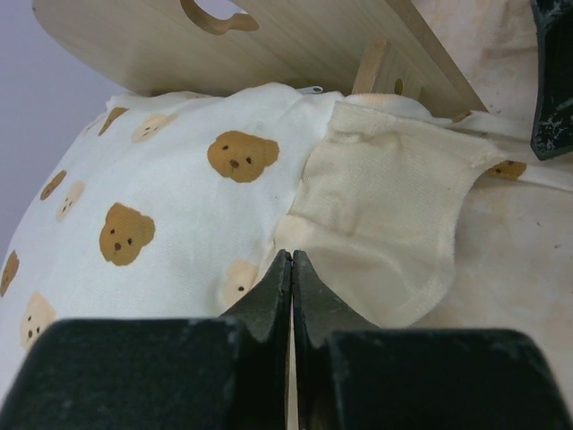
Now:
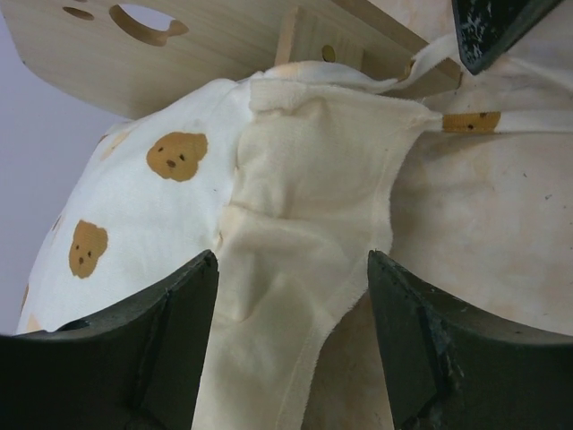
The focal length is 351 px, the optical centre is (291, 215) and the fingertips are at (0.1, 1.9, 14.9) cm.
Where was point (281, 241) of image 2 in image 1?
[348, 257]
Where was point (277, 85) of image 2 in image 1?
[367, 113]
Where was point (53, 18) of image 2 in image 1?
out of view
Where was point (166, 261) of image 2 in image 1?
[215, 260]
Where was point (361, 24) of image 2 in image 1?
[433, 66]
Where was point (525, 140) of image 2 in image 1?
[543, 193]
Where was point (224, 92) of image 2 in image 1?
[289, 101]
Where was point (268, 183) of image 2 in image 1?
[339, 201]
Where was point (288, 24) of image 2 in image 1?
[373, 53]
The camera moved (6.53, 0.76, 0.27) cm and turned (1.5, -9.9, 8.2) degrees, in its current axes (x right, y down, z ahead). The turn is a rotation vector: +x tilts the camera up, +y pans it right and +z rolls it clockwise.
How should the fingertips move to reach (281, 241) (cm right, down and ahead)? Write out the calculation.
In image 1: (348, 257)
Lens distortion: small
Without the rotation = (348, 257) rotated by (-1.5, 9.9, -8.2) degrees = (419, 255)
Parallax in x = 419 - 281 = 138 px
Pixels from centre = 419 - 291 = 128 px
Depth = (focal length × move right - pixels from centre × move ahead) / parallax = (351 × 6.53 - 128 × 0.27) / 138 = (2292.03 - 34.56) / 138 = 2257.47 / 138 = 16.4 cm
Right of the camera = (x - centre x) × depth / focal length = (281 - 291) × 16.4 / 351 = -0.5 cm
Down from the camera = (y - centre y) × depth / focal length = (241 - 215) × 16.4 / 351 = 1.2 cm
Offset = (right, down, depth) - fingertips = (-0.5, 1.2, 16.4) - (0.1, 1.9, 14.9) = (-0.6, -0.7, 1.5) cm
Would closing now pinch that exact spot? no
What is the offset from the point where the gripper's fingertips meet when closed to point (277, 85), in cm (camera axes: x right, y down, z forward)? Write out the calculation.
In image 1: (367, 113)
Lens distortion: small
Without the rotation = (367, 113) rotated by (-1.5, 9.9, -8.2) degrees = (417, 103)
Parallax in x = 417 - 277 = 140 px
Pixels from centre = 417 - 291 = 126 px
Depth = (focal length × move right - pixels from centre × move ahead) / parallax = (351 × 6.53 - 126 × 0.27) / 140 = (2292.03 - 34.02) / 140 = 2258.01 / 140 = 16.1 cm
Right of the camera = (x - centre x) × depth / focal length = (277 - 291) × 16.1 / 351 = -0.6 cm
Down from the camera = (y - centre y) × depth / focal length = (85 - 215) × 16.1 / 351 = -6.0 cm
Offset = (right, down, depth) - fingertips = (-0.6, -6.0, 16.1) - (0.1, 1.9, 14.9) = (-0.7, -7.9, 1.2) cm
Would closing now pinch that exact spot? no
